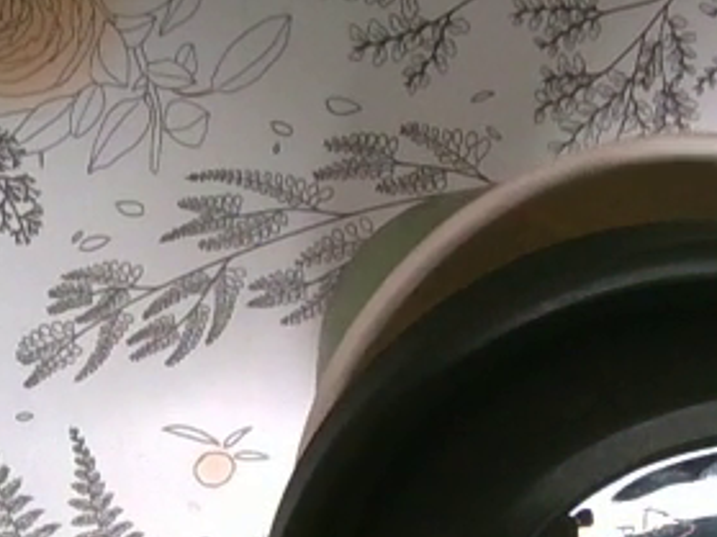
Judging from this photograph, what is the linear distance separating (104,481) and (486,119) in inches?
4.42

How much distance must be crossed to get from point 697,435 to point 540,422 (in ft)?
0.04

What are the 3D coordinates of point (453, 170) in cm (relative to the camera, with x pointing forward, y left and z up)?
(21.4, -2.0, 2.0)

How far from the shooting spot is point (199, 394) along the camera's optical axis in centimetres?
21.4

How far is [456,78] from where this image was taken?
0.694 feet

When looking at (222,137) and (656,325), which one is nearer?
(656,325)

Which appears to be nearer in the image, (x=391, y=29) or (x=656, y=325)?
(x=656, y=325)

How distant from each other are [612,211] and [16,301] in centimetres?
14.1

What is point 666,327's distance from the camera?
0.294ft

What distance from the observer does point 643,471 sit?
0.08m

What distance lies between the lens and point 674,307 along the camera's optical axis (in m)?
0.09

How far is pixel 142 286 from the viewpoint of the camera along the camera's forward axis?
0.21 m

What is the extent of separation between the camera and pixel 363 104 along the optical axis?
210mm

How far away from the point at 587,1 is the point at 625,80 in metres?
0.02

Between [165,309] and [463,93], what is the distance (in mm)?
77

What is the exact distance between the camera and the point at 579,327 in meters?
0.09

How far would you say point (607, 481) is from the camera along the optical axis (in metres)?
0.08

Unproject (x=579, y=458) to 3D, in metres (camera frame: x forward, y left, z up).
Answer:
(0.080, -0.018, -0.015)

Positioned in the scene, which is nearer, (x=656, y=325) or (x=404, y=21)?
(x=656, y=325)

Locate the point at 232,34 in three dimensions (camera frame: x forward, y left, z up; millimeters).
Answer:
(205, 25, 46)

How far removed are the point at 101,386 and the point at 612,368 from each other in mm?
147
